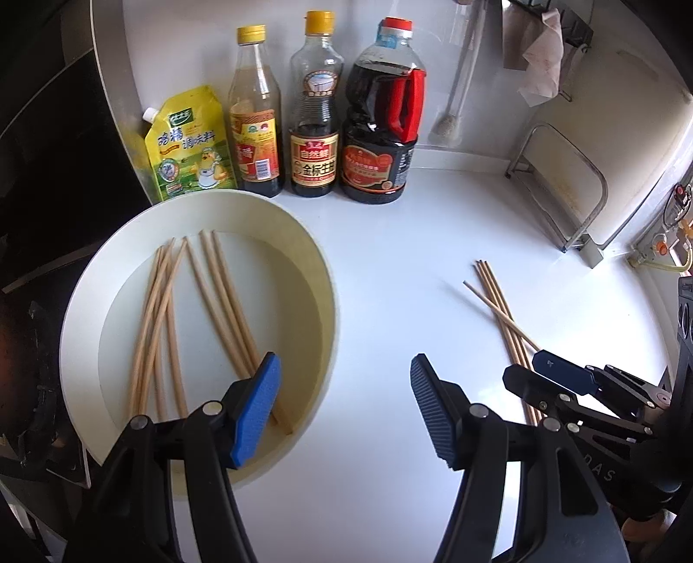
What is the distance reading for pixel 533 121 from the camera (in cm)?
34.5

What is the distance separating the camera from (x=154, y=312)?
0.729 feet

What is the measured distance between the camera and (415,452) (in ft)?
0.673

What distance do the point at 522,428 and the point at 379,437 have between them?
0.563ft

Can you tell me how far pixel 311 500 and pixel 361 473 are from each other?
0.051 meters

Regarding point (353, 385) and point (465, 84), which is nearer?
point (353, 385)

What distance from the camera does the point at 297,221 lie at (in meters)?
0.226

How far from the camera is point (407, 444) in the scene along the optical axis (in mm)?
210

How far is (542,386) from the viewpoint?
0.117 metres

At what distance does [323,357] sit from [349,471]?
10.7 cm

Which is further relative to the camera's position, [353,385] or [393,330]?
[393,330]

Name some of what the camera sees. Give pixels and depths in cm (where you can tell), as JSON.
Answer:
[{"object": "cream round basin", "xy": [87, 303]}, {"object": "yellow seasoning pouch", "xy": [191, 147], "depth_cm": 28.3}]

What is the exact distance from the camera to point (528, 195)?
0.429 m

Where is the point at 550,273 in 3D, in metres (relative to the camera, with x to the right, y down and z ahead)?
(0.330, -0.029, 0.336)

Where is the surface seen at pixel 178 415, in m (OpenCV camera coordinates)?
(-0.146, 0.108, 0.180)

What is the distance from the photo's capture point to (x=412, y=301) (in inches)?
11.35

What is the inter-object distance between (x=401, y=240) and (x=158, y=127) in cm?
37.2

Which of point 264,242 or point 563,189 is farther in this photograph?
point 563,189
